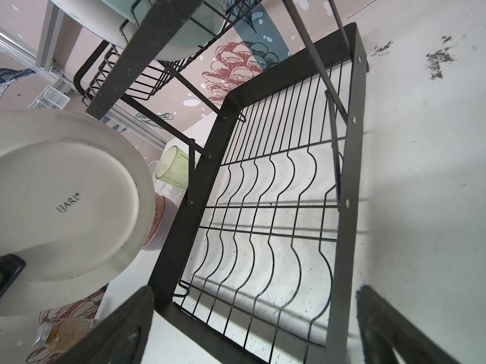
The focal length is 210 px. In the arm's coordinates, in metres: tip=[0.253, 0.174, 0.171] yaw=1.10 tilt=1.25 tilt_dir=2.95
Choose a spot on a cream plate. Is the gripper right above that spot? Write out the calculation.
Cream plate: at (60, 193)
Going straight down, the gripper lands at: (338, 317)
Error right in the picture ≈ -0.192 m
Error up in the picture ≈ 0.102 m
Picture right, in the arm's axes = (cos(yaw), sin(yaw)) = (cos(1.10), sin(1.10)) = (0.454, 0.891)
Picture up, in the arm's axes = (-sin(yaw), cos(yaw)) = (-0.891, 0.454)
Move = error right × picture right + error up × picture up = -0.192 × (0.454, 0.891) + 0.102 × (-0.891, 0.454) = (-0.178, -0.125) m
New position = tip + move = (0.253, 0.174) + (-0.178, -0.125) = (0.075, 0.049) m
Length of the move = √((-0.178)² + (-0.125)²) = 0.218 m
Lined up (within 0.02 m)? 0.218 ≥ 0.02, so no
